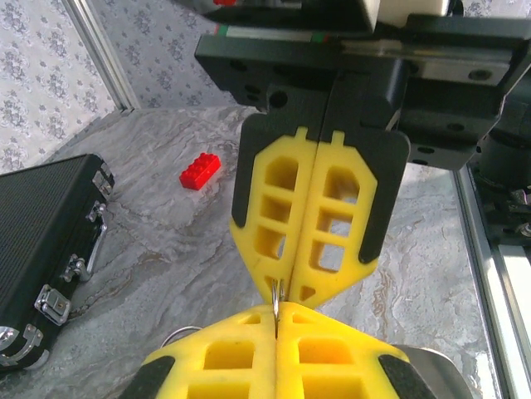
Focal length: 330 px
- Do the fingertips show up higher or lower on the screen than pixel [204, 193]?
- Lower
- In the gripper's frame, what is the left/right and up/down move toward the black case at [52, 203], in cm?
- Left 27.4 cm, down 10.4 cm
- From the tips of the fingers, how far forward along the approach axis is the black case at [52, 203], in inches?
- About 11.3 in
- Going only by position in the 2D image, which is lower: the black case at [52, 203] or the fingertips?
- The fingertips
